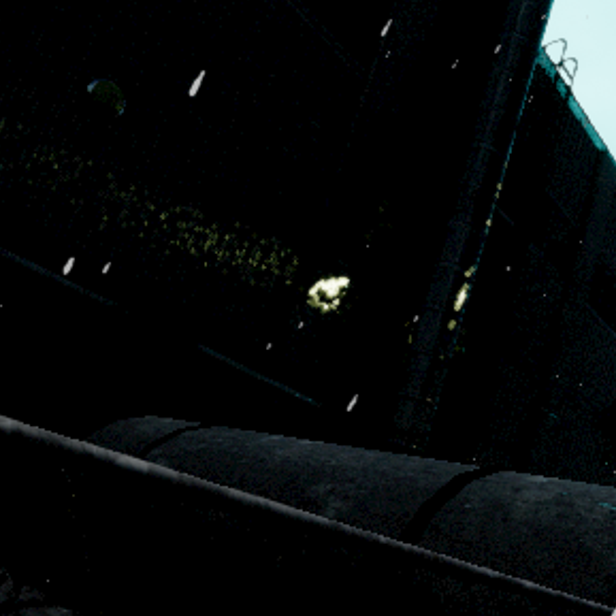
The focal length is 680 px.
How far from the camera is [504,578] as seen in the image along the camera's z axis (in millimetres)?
1592

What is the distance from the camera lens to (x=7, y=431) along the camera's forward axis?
92 centimetres

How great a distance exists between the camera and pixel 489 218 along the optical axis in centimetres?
1270

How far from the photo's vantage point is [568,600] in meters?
1.79

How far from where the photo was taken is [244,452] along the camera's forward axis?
5.27 metres

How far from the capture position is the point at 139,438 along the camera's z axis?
6.38 metres

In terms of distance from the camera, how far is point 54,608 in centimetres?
531

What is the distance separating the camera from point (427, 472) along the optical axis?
4059 mm

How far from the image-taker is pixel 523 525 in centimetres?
317
